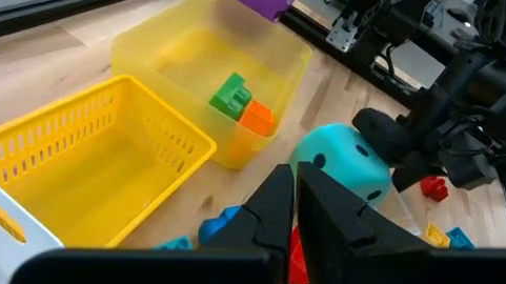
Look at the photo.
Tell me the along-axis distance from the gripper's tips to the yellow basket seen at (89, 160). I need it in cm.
17.6 centimetres.
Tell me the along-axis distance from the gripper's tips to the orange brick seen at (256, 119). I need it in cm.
24.1 centimetres.
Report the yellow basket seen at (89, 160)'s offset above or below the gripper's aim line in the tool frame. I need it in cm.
Down by 8.5 centimetres.
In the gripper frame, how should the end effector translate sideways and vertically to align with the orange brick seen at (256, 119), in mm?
Left by 18 millimetres, down by 69 millimetres.
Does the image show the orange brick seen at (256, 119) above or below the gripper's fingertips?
Above.
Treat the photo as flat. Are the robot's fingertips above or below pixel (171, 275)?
Above.
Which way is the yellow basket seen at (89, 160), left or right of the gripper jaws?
Left.
